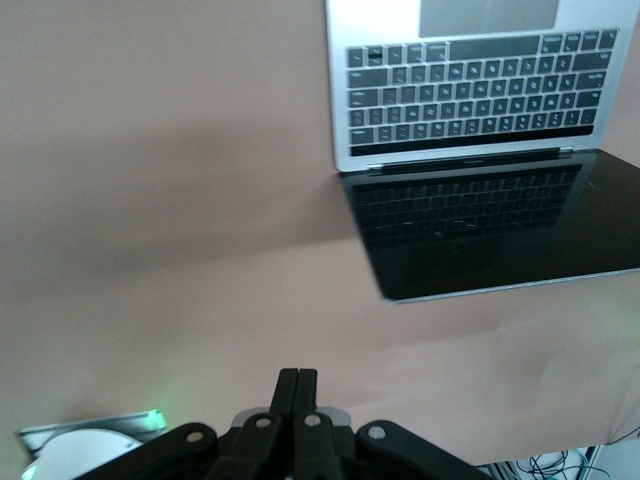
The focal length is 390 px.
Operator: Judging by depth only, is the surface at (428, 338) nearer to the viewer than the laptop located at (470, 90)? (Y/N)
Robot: N
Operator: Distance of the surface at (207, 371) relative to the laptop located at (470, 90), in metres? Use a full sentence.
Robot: The distance from the laptop located at (470, 90) to the surface at (207, 371) is 0.474 m.
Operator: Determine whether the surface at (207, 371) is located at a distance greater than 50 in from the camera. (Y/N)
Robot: N
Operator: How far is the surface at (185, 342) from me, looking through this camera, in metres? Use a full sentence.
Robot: From the lens, the surface at (185, 342) is about 0.503 m away.
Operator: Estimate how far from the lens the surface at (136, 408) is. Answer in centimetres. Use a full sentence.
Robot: The camera sees the surface at (136, 408) at a depth of 54.8 cm.
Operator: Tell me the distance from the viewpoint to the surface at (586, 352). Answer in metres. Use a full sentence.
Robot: Looking through the camera, the surface at (586, 352) is about 0.605 m away.
